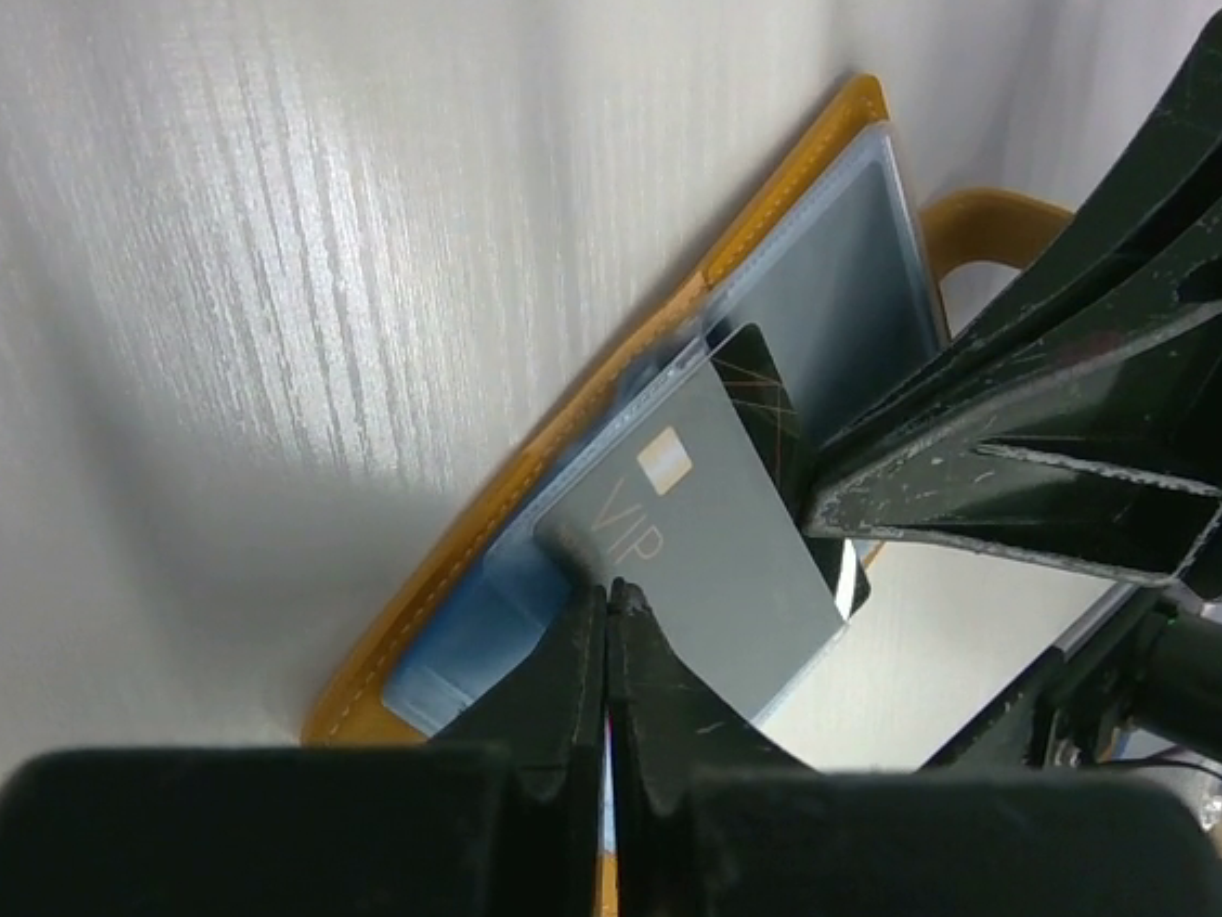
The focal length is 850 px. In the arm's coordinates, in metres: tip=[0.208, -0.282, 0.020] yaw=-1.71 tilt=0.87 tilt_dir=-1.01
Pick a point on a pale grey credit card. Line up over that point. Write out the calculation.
Pale grey credit card: at (674, 514)
Going straight down, the gripper lands at: (568, 583)
Offset right in the image ~ 0.015 m
Offset up in the image ~ 0.013 m
Image right, in the arm's axes = (cos(yaw), sin(yaw)) = (cos(-1.71), sin(-1.71)) = (-0.139, -0.990)
Image up, in the arm's axes = (-sin(yaw), cos(yaw)) = (0.990, -0.139)
Move = offset right * image right + offset up * image up = 0.015 * (-0.139, -0.990) + 0.013 * (0.990, -0.139) = (0.011, -0.017) m
Goal = tip + move = (0.208, -0.282) + (0.011, -0.017) = (0.219, -0.299) m
Length of the move = sqrt(0.011**2 + (-0.017)**2) = 0.02025 m
Lined up before moving (within 0.02 m)? 0.02025 >= 0.02, so no
